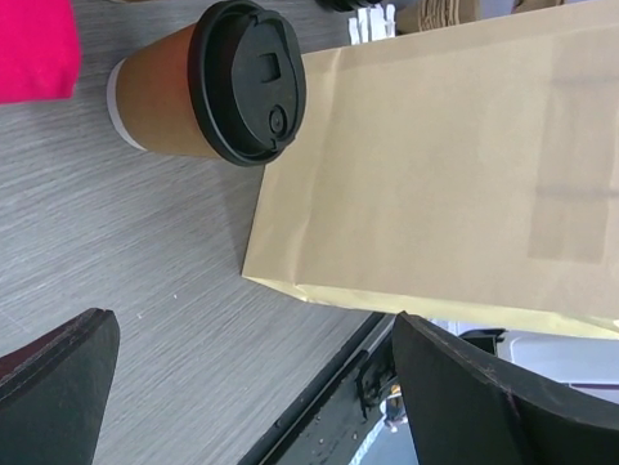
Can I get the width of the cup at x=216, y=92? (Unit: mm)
Somewhere near 79 millimetres.
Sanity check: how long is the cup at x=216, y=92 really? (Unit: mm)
I'd say 114 millimetres.
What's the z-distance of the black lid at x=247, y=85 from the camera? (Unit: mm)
Looks like 258 millimetres.
